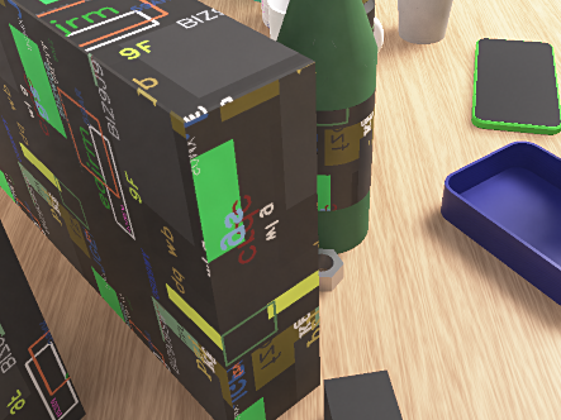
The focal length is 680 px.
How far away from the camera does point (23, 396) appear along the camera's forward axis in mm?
328

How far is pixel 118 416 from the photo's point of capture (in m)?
0.373

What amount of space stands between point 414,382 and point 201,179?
0.205m

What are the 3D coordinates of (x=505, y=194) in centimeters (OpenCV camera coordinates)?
(16.6, -1.2, 49.5)

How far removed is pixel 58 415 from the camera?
0.355 m

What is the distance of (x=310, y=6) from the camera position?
36.0cm

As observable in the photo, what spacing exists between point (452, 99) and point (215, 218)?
0.404 metres

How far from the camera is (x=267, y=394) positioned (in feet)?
1.133

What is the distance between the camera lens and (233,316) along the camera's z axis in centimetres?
29.2

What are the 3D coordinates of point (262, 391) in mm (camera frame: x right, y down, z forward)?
(-9, 92, 341)

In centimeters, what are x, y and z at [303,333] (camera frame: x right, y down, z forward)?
(1.1, 6.2, 33.9)

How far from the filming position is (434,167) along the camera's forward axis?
528mm

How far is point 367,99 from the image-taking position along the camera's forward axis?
1.291ft

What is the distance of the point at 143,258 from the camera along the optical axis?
0.328 metres
